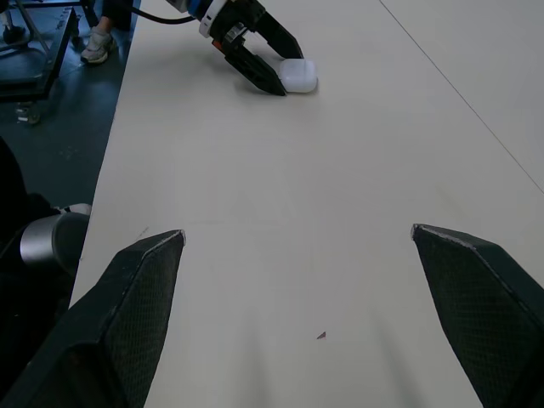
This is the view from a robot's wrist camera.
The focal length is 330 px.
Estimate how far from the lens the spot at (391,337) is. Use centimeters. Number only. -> 20.6
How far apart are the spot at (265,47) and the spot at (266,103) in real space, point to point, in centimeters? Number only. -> 8.7
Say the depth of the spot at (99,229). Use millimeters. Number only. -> 263
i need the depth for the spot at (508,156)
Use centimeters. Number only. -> 31.1
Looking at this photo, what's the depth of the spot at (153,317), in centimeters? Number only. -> 7.6
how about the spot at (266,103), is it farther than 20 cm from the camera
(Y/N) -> Y
